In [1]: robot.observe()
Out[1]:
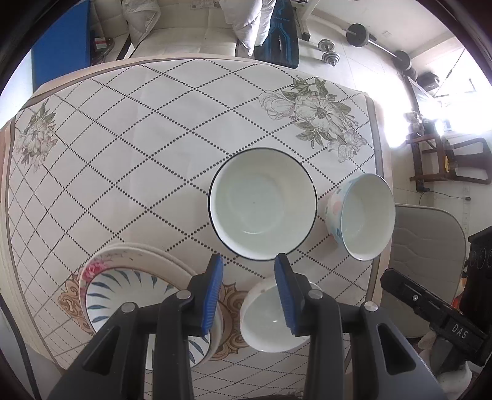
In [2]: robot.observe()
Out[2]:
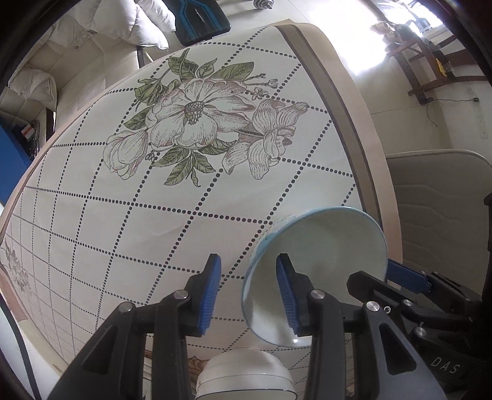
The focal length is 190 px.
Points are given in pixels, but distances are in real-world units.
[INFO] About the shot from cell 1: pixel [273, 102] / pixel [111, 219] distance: 28.3 cm.
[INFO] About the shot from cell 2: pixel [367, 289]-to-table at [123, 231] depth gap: 5.9 cm.
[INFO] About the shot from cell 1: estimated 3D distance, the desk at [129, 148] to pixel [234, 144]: 14.5 cm.
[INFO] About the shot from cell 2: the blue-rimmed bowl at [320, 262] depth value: 16.2 cm.
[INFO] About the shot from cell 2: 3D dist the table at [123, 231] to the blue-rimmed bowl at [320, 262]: 19.4 cm.
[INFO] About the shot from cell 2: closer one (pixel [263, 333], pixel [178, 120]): Pixel [263, 333].
